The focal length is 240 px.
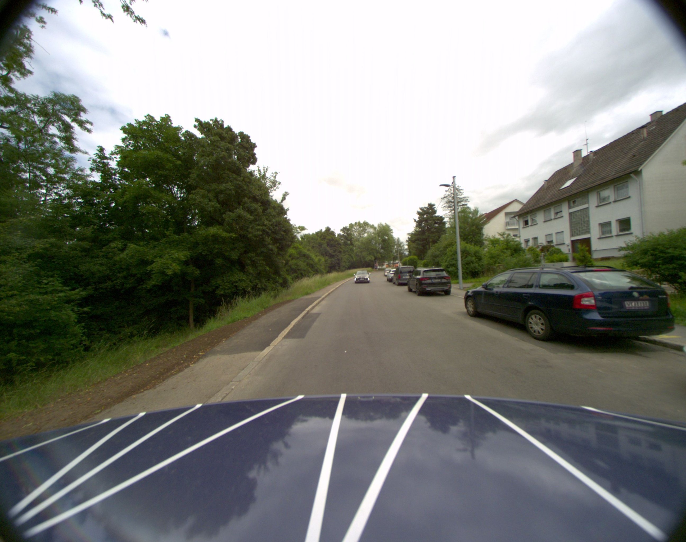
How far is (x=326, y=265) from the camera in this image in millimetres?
40297

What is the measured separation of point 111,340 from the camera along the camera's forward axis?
1224 cm

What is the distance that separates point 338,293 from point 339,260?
30.8 meters

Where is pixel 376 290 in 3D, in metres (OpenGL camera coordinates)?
(3.16, -1.66, -23.80)

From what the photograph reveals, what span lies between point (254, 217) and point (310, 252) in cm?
2663

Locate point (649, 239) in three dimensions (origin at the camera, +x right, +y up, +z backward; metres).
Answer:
(22.43, 2.53, -17.69)

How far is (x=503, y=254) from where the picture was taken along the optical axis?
85.3 ft

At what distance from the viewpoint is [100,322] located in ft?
42.4

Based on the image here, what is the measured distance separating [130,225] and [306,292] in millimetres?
11640

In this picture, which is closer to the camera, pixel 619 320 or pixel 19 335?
pixel 619 320

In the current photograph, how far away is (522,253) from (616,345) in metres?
30.1

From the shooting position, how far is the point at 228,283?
13.4 m

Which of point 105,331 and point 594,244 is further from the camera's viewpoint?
point 594,244

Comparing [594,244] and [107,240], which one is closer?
[107,240]

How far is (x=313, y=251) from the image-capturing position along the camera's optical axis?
3889 cm

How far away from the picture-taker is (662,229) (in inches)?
694

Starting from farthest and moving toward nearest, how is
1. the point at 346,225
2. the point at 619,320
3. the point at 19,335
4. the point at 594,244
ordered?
the point at 346,225 → the point at 594,244 → the point at 19,335 → the point at 619,320

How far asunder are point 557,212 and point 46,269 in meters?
41.0

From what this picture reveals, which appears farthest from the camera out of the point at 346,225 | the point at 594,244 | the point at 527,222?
the point at 346,225

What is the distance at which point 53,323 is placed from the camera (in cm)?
767

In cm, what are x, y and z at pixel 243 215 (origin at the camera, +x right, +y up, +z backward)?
(-530, 303, -1264)

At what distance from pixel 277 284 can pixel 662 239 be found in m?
31.1

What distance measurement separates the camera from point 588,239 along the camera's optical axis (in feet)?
73.2
